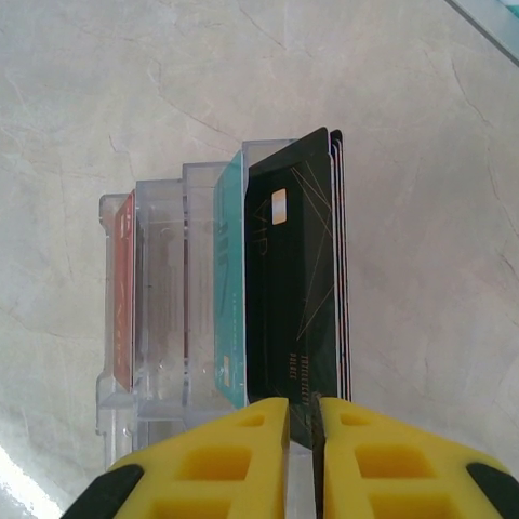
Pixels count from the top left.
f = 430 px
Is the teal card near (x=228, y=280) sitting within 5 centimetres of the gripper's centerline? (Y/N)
Y
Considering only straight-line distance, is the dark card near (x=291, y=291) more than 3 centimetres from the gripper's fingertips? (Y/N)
Y
